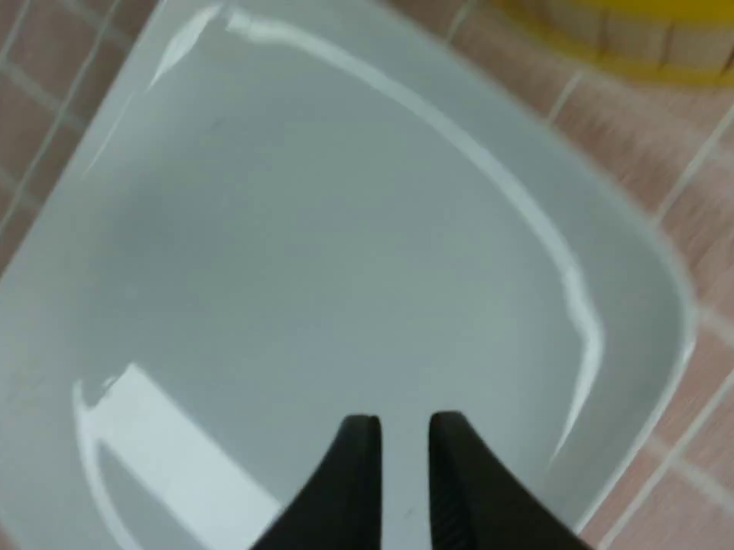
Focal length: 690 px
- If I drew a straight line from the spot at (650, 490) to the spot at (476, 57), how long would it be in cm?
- Approximately 16.8 cm.
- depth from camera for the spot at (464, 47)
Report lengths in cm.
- The spot at (464, 47) sits about 26.5 cm away.
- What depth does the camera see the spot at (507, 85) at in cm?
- The depth is 25.8 cm.
